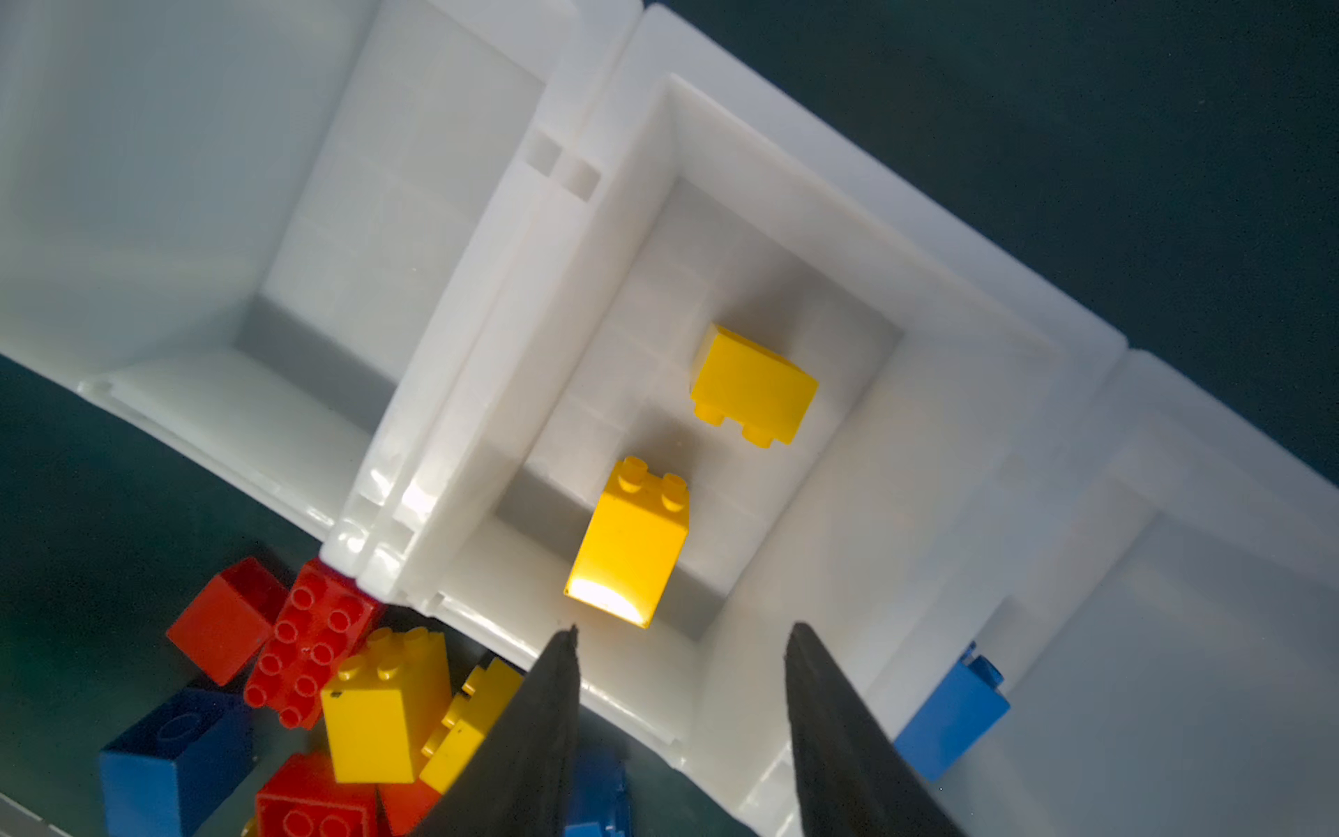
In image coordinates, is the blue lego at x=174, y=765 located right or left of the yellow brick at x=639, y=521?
Left

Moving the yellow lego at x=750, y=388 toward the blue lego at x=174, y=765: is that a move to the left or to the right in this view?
Left

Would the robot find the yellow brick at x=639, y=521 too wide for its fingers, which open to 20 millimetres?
Yes

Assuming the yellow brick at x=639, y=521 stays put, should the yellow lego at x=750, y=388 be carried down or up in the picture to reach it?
Down

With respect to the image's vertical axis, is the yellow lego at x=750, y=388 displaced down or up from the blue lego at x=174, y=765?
Up

